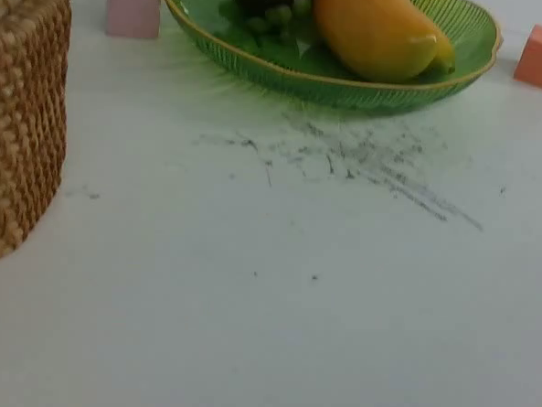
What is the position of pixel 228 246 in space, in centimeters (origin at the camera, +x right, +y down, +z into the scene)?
(-2.2, 2.3, 43.6)

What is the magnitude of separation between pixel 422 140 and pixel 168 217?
198 millimetres

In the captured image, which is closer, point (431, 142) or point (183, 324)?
point (183, 324)

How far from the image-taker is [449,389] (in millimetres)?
383

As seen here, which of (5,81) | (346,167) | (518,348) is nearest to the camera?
(5,81)

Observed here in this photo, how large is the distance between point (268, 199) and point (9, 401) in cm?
19.5

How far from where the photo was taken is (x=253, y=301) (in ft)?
1.332

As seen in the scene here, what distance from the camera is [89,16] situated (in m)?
0.603

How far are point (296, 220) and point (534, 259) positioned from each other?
14.1cm

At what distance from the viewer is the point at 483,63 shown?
1.896 ft

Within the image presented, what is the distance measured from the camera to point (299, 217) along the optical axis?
470 millimetres

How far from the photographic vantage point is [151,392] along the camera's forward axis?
34.6cm

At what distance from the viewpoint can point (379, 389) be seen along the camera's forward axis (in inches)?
14.74

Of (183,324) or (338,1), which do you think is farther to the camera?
(338,1)

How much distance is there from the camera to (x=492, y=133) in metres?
0.576

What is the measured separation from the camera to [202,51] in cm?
59.6

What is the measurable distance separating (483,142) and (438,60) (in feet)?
0.211

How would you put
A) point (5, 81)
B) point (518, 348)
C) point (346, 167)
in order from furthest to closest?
point (346, 167) > point (518, 348) > point (5, 81)

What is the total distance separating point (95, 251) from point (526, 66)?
0.381m

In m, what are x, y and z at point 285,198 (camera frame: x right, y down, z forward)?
(0.009, -0.003, 0.481)

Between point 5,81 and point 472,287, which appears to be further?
point 472,287

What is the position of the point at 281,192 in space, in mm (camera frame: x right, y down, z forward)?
(7, -6, 485)

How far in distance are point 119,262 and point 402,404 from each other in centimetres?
15.2
